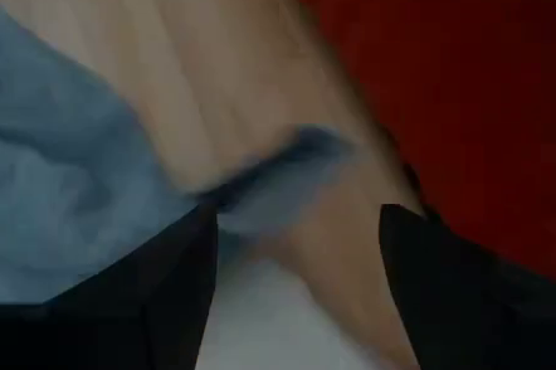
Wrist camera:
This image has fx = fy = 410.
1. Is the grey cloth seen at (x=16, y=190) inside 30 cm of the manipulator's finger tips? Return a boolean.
True
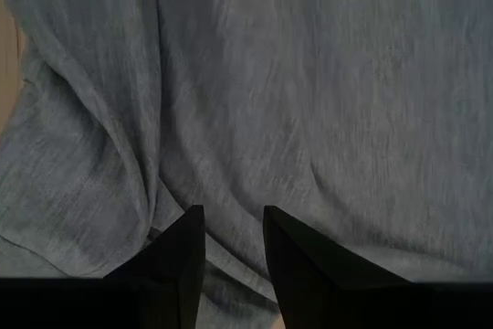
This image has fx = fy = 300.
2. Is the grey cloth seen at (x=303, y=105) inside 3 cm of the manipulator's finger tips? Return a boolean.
False
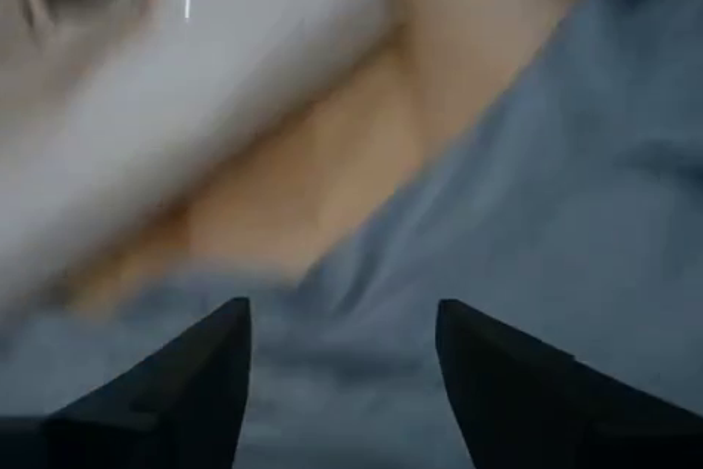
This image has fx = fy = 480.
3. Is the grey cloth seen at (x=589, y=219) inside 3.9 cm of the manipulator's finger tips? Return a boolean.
False
